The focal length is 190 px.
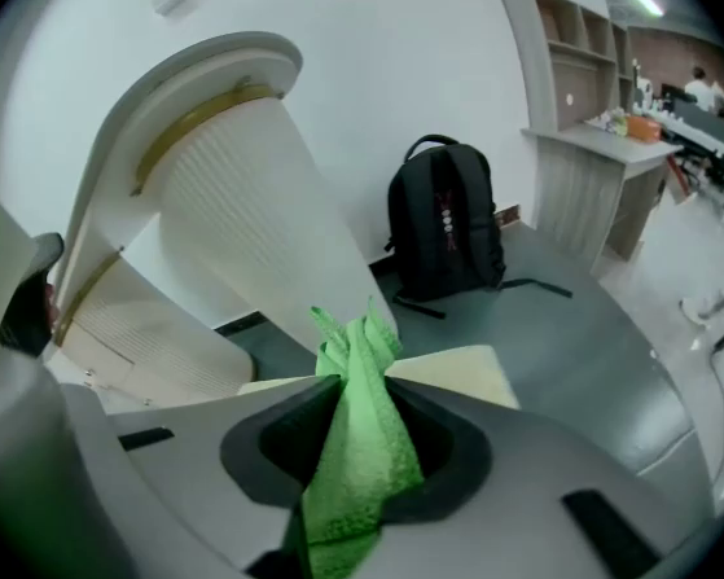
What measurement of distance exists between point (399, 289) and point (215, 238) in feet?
2.190

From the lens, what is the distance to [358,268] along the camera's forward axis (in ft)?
1.370

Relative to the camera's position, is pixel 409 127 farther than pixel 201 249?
Yes

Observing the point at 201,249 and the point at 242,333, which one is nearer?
the point at 201,249

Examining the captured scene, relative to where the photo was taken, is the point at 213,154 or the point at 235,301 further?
the point at 235,301

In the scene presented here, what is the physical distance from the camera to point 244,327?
99.7 cm

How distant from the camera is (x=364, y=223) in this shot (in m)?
0.702

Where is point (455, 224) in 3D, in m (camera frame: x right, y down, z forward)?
(0.297, -0.205, 0.570)

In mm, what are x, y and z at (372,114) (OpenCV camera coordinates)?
(33, -509, 452)

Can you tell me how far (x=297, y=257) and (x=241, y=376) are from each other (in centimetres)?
70.4

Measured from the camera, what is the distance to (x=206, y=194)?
0.183 m

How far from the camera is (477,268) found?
55.3cm

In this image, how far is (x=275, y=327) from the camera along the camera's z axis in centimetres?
94.1

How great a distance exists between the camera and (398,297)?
76.0 centimetres

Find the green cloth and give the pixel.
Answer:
(352, 343)

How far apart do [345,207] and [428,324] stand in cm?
50.0

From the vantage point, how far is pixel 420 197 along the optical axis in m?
0.441

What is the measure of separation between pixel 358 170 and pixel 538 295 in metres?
0.738
